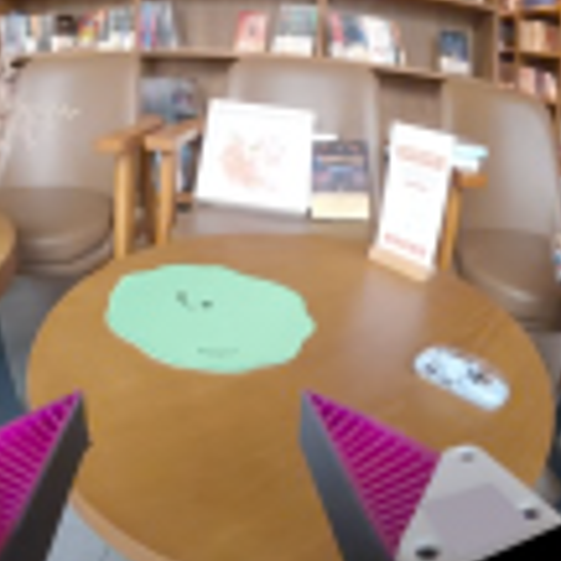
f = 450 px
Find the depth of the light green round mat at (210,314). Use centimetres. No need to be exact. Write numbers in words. Fifty-five centimetres
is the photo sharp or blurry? pretty blurry and low-res
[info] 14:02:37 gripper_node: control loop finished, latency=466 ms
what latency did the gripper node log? it logged a latency of 466 ms.
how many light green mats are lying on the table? just one
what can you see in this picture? a round wooden table with a green mat, a small pale oval item and a standing sign on it, plus chairs, bookshelves and the pink and grey gripper fingers.
